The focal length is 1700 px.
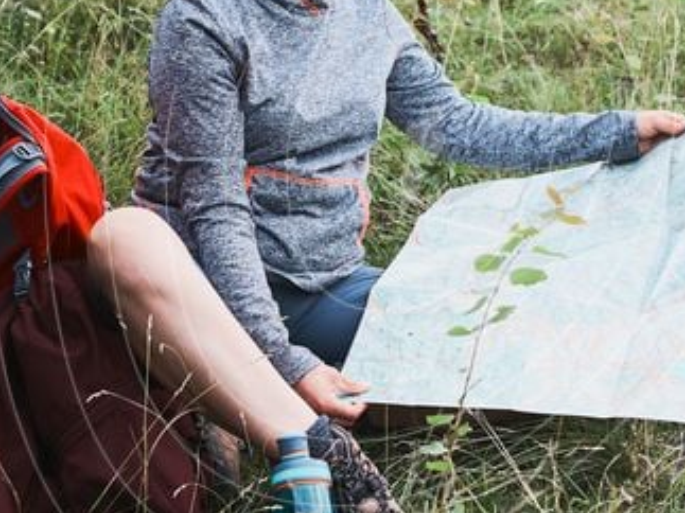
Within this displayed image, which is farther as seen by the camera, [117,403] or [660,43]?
[660,43]

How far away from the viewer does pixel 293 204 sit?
3.13 meters

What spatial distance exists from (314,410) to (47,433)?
0.45 m

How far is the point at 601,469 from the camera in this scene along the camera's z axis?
3.03 metres

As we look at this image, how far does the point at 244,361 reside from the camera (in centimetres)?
280

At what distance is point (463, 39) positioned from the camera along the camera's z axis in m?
4.13

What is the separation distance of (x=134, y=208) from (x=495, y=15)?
156 cm

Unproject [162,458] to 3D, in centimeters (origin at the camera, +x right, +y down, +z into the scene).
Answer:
(-30, 33, 281)

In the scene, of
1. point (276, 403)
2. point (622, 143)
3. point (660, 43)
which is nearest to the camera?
point (276, 403)

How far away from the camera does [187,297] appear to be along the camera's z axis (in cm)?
279

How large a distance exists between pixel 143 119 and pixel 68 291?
1.06 metres

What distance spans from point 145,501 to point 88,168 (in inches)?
24.6

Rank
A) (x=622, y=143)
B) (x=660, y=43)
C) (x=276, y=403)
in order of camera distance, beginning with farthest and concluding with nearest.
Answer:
(x=660, y=43), (x=622, y=143), (x=276, y=403)

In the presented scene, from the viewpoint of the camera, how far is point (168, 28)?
299cm

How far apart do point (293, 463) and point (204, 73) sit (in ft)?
2.35

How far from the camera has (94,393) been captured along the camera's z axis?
2.84 metres

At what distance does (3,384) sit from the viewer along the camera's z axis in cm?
282

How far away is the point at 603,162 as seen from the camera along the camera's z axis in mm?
3350

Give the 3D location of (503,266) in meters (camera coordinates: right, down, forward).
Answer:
(0.30, 0.02, 3.16)

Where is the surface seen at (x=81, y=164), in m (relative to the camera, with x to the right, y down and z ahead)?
(-0.46, -0.16, 3.02)

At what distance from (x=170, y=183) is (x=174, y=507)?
60 centimetres

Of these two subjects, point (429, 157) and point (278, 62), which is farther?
point (429, 157)

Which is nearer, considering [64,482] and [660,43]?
[64,482]
